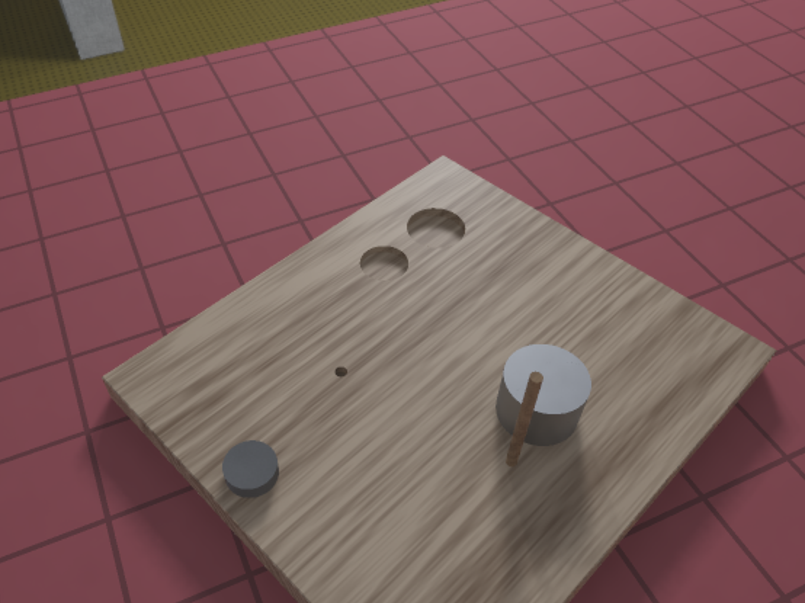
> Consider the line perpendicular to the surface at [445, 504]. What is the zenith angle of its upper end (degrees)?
0°.
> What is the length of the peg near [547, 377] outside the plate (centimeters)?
2 centimeters.
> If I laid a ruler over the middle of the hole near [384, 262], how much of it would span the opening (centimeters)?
2 centimeters.
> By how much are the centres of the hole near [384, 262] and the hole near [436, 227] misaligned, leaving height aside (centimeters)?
4 centimeters.
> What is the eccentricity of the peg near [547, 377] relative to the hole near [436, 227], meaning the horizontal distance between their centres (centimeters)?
11 centimeters.
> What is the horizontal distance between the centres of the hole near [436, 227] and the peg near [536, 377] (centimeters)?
13 centimeters.
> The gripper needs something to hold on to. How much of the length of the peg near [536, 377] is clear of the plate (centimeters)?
6 centimeters.
